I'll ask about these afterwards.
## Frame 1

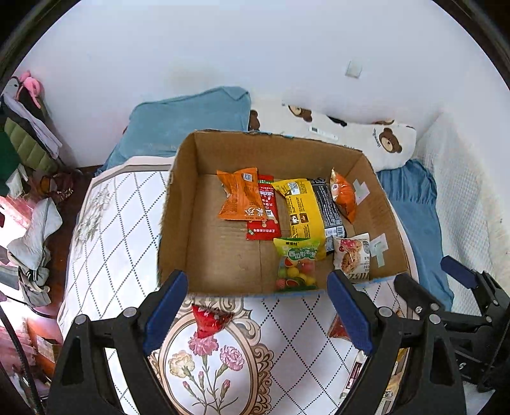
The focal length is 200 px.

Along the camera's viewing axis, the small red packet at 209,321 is 9 inches out.
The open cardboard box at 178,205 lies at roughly 10 inches from the camera.
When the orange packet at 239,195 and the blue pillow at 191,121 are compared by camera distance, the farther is the blue pillow.
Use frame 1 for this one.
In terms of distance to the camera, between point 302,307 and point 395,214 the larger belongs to point 395,214.
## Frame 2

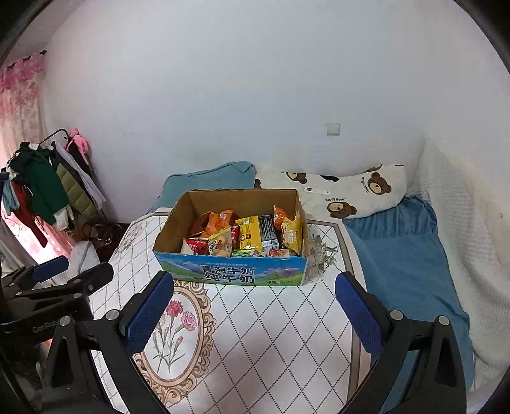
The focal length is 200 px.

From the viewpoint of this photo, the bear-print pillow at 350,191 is 41 inches away.
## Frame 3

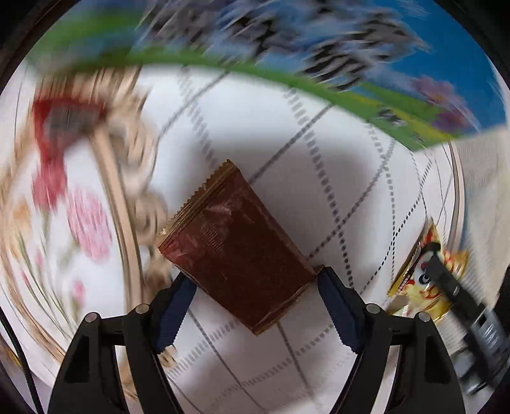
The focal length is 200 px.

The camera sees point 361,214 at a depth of 4 inches.
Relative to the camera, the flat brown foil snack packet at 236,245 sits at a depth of 3 inches.
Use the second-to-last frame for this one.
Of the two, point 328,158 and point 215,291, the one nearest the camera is point 215,291.
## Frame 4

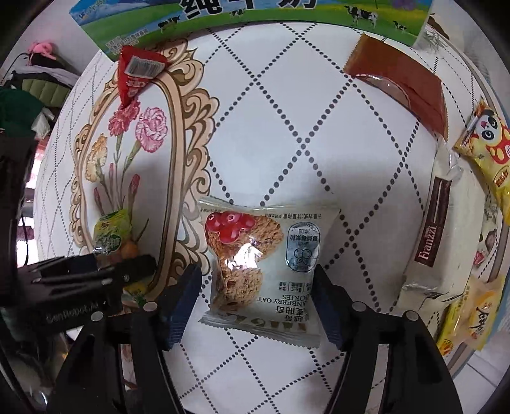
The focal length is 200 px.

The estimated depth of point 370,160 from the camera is 4 inches.
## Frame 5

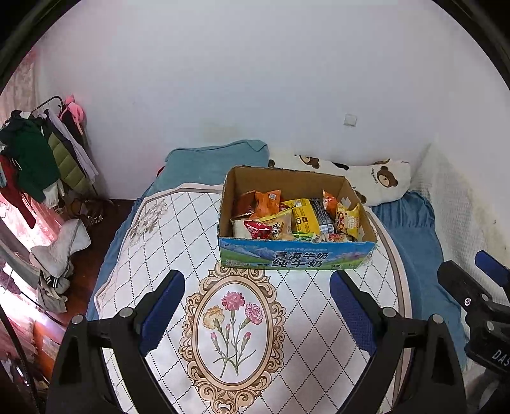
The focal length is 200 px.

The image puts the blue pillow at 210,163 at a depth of 46 inches.
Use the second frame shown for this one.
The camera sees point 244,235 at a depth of 20 inches.
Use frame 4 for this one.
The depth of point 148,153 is 7 inches.
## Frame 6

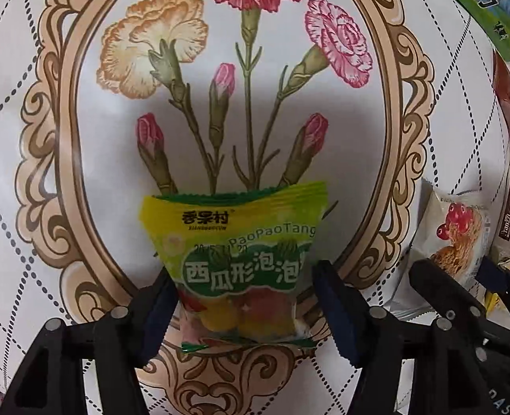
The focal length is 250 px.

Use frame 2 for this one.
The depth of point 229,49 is 30 inches.
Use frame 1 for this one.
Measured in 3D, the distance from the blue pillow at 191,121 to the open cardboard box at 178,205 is 30 inches.
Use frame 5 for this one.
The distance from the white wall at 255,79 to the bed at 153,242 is 38 inches.
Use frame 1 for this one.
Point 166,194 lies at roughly 9 inches from the camera.
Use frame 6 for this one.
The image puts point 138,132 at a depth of 3 inches.
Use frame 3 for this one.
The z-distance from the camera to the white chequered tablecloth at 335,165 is 4 inches.
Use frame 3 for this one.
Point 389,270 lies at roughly 5 inches from the camera.
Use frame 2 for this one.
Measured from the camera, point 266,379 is 11 inches away.
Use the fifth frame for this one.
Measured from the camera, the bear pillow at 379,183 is 40 inches away.
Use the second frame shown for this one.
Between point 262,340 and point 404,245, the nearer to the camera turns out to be point 262,340.
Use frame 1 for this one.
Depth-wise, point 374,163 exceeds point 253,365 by 24 inches.
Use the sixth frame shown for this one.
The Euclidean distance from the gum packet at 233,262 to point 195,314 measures 1 inch.
